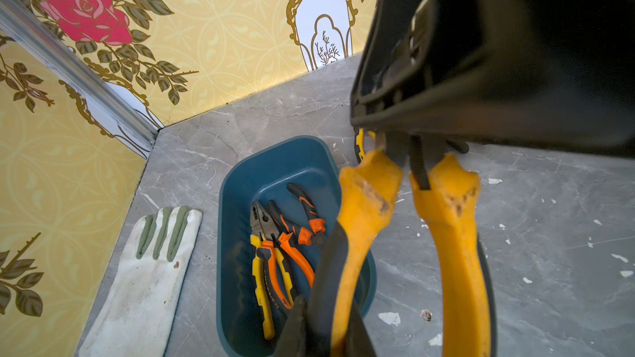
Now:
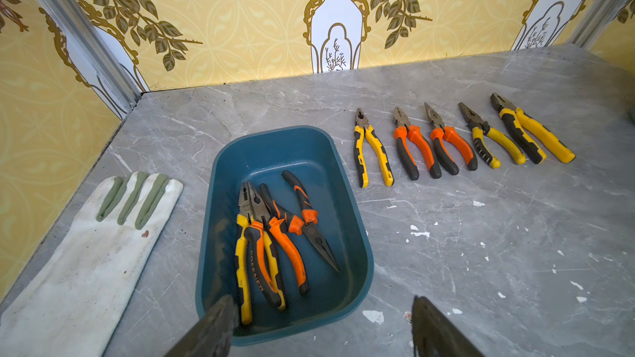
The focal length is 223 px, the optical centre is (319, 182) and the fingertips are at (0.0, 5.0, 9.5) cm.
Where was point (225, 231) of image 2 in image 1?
[241, 254]
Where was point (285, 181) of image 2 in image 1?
[291, 193]
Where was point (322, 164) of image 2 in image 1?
[324, 169]
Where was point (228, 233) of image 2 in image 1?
[244, 254]
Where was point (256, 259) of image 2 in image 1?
[268, 278]
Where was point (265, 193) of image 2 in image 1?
[272, 209]
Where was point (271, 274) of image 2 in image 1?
[286, 289]
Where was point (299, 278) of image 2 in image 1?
[313, 289]
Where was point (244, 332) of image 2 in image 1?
[267, 349]
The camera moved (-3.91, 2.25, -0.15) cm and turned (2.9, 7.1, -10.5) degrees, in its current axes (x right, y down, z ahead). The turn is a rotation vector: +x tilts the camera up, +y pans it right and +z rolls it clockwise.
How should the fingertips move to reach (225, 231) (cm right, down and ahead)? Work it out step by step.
Match in image 1: (241, 254)
Lens distortion: small
Without the rotation = (241, 254) rotated by (-2.9, -7.1, 10.5) degrees = (193, 252)
Shift in x = 193 - 225 = -32 px
Pixels from centre = 193 - 319 = -126 px
Depth = (focal length · move right - pixels from centre · move ahead) / shift = (223 · (-3.91) - (-126) · (-0.15)) / (-32) = (-871.93 - 18.9) / (-32) = -890.83 / (-32) = 27.8 cm
Right of the camera ≈ -11.8 cm
Down from the camera ≈ 5.8 cm
Offset = (right, down, depth) - fingertips = (-11.8, 5.8, 27.8) - (0.0, 5.0, 9.5) = (-11.8, 0.8, 18.3) cm
Between the fingers? no
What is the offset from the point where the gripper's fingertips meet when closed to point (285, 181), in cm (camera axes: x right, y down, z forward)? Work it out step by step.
Match in image 1: (291, 193)
Lens distortion: small
Without the rotation = (291, 193) rotated by (-2.9, -7.1, 10.5) degrees = (260, 197)
Shift in x = 260 - 285 = -25 px
Pixels from centre = 260 - 319 = -59 px
Depth = (focal length · move right - pixels from centre · move ahead) / shift = (223 · (-3.91) - (-59) · (-0.15)) / (-25) = (-871.93 - 8.85) / (-25) = -880.78 / (-25) = 35.2 cm
Right of the camera = (x - centre x) · depth / focal length = (285 - 319) · 35.2 / 223 = -5.4 cm
Down from the camera = (y - centre y) · depth / focal length = (181 - 182) · 35.2 / 223 = -0.2 cm
Offset = (right, down, depth) - fingertips = (-5.4, -0.2, 35.2) - (0.0, 5.0, 9.5) = (-5.4, -5.2, 25.7) cm
Between the fingers? no
